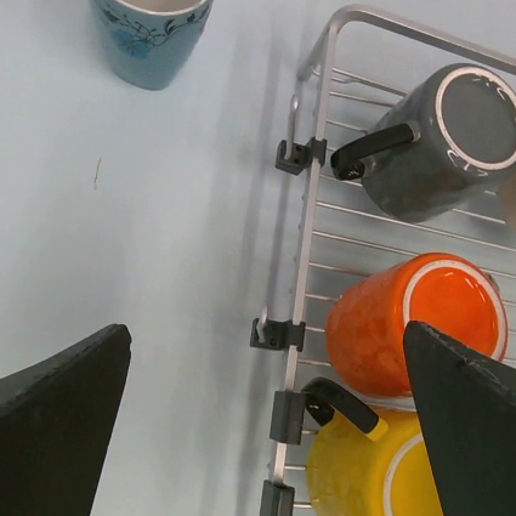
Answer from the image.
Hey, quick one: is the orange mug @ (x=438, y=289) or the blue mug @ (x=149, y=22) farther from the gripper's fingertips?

the blue mug

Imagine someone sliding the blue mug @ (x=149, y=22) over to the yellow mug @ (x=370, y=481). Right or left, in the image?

right

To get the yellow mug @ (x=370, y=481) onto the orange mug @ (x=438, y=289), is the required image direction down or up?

up

